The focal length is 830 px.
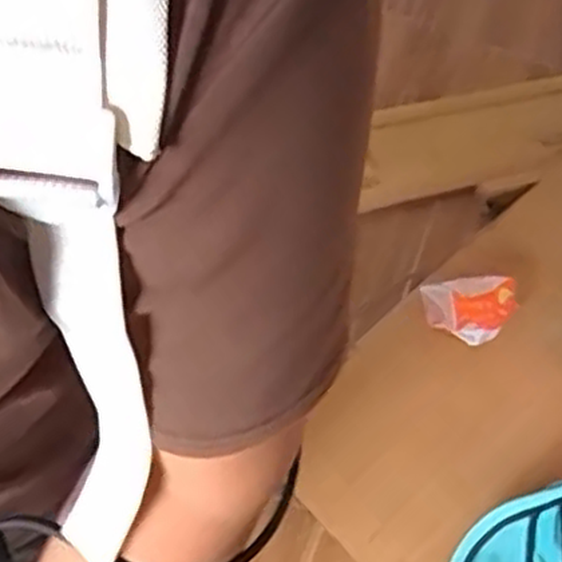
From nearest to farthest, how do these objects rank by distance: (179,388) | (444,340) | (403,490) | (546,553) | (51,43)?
(51,43) < (179,388) < (546,553) < (403,490) < (444,340)

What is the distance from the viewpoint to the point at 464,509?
4.506 ft

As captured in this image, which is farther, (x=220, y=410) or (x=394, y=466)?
(x=394, y=466)

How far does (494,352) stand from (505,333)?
40mm

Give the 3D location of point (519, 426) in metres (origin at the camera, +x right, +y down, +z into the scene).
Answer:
(0.412, 0.250, 1.427)

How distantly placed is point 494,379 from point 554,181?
0.412m

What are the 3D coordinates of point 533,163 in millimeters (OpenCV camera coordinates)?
(502, -233, 1630)

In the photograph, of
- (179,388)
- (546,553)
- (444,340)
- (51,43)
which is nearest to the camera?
(51,43)

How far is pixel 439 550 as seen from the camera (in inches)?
51.11

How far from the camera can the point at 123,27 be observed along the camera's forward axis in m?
0.162

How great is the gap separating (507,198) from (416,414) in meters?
0.449

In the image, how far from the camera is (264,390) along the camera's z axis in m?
0.285

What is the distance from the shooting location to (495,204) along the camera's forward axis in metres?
1.587

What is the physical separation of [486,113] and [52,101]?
1708 mm

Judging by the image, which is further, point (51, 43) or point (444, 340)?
point (444, 340)

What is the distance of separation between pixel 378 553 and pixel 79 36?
1.229m

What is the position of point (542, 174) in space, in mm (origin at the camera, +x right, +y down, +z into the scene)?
(515, -209, 1612)

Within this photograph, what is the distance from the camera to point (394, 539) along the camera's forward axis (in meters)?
1.302

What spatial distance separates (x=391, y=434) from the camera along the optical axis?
1.455 m

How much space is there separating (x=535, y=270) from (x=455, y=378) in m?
0.246

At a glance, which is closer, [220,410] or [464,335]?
[220,410]

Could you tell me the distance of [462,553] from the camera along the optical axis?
1218 mm

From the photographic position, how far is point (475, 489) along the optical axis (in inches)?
55.01
